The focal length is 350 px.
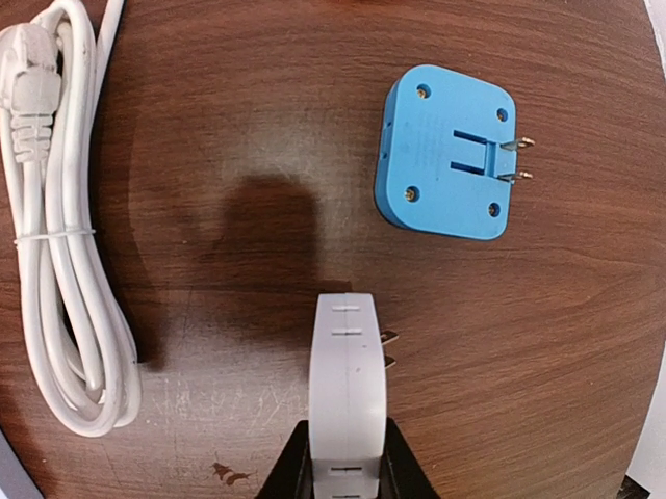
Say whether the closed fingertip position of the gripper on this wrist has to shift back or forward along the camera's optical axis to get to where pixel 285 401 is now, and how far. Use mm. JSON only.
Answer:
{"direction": "forward", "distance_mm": 48}

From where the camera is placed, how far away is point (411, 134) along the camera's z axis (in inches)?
4.79

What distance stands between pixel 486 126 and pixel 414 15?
2.45 inches

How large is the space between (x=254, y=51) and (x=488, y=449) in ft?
0.748

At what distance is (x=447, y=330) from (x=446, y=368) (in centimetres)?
1.9

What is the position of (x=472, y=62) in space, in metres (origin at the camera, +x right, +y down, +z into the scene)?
(0.062, -0.085, 0.140)

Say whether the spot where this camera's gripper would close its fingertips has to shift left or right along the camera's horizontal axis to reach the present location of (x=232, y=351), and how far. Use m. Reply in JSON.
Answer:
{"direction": "left", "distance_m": 0.044}

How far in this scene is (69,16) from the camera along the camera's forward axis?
0.284ft

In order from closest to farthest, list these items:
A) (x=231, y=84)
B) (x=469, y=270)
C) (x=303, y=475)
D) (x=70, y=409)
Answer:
(x=303, y=475)
(x=70, y=409)
(x=231, y=84)
(x=469, y=270)

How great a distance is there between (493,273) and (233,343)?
117 mm

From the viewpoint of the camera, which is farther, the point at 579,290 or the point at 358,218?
the point at 579,290

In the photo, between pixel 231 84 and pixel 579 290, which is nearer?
pixel 231 84

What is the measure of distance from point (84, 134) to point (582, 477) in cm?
36.7

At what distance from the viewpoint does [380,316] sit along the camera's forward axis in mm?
143

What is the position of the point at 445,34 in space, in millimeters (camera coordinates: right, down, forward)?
(49, -97, 136)

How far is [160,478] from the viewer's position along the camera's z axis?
134 millimetres

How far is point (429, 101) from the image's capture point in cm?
12.1

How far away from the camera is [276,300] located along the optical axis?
0.136 m

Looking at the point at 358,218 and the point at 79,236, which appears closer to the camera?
the point at 79,236

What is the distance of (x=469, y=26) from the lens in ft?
0.453

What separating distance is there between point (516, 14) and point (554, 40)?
0.027m

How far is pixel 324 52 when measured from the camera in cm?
12.9

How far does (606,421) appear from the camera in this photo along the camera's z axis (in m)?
0.182

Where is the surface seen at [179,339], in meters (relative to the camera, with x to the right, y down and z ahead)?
(-0.064, 0.038, 0.130)

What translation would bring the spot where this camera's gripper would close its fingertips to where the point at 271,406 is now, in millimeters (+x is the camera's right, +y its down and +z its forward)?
(-30, 14, 47)

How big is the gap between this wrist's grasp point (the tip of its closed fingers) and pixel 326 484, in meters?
0.022

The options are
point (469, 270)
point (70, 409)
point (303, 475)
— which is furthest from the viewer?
point (469, 270)
